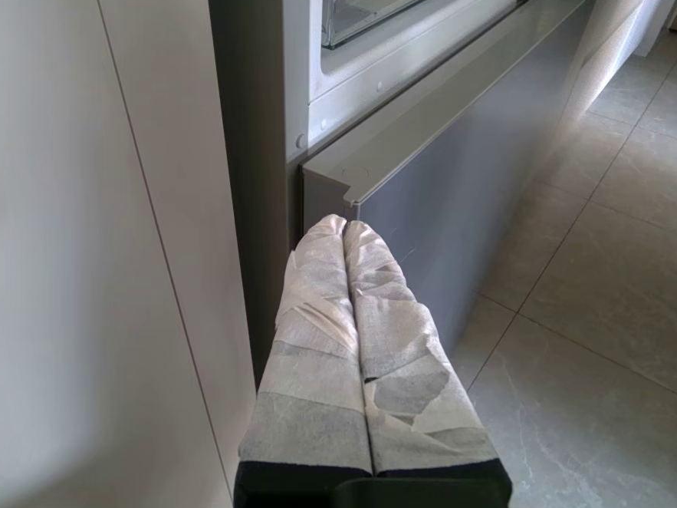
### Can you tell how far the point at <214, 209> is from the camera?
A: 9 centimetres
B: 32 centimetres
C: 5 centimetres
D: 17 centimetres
B

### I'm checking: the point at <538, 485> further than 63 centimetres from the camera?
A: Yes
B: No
A

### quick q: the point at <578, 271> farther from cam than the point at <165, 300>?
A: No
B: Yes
B

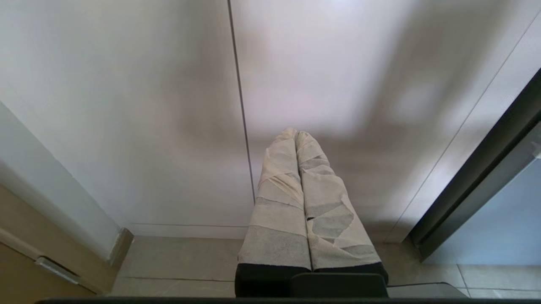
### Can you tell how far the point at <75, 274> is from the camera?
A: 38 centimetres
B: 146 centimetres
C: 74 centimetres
C

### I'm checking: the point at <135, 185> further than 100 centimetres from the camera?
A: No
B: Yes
A

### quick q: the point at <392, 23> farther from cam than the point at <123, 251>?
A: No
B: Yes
A

